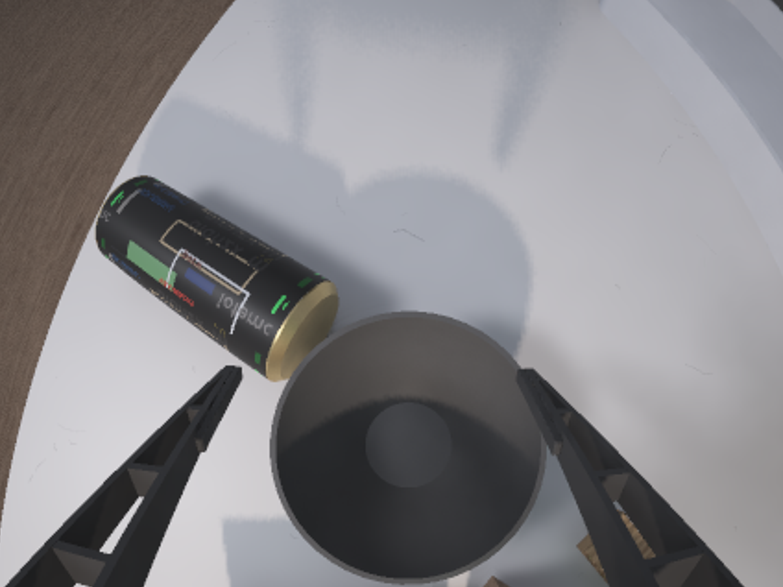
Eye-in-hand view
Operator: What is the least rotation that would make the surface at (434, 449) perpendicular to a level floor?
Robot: 90 deg
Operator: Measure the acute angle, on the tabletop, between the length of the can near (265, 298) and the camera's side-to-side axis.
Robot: 32 deg
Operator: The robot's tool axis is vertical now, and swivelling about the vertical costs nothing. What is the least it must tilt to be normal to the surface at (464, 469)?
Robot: 48 deg
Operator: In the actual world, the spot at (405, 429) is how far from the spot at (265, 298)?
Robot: 92mm
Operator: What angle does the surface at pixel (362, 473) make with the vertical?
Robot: 45 deg
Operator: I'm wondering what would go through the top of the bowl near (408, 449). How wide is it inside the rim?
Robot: 103mm
